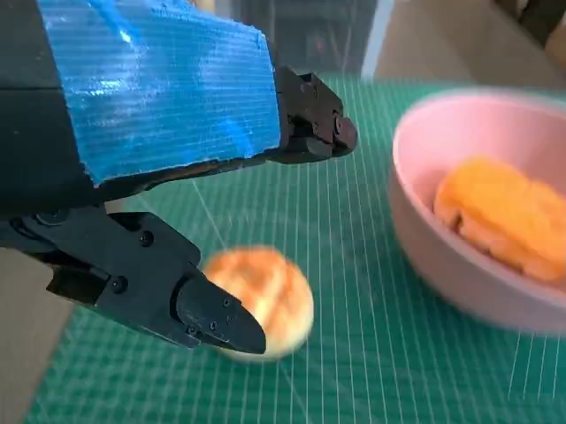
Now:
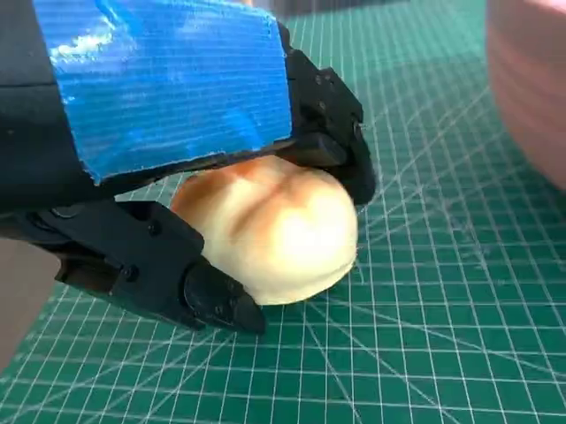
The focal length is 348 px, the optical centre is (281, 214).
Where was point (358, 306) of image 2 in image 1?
hidden
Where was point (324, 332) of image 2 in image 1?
hidden
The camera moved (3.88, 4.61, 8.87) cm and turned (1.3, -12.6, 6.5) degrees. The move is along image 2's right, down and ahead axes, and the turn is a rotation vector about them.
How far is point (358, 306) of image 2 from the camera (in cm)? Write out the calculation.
In image 1: hidden, so can't triangulate
Estimated depth: about 14.3 cm
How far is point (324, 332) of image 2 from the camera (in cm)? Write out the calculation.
In image 1: hidden, so can't triangulate
Estimated depth: about 13.8 cm
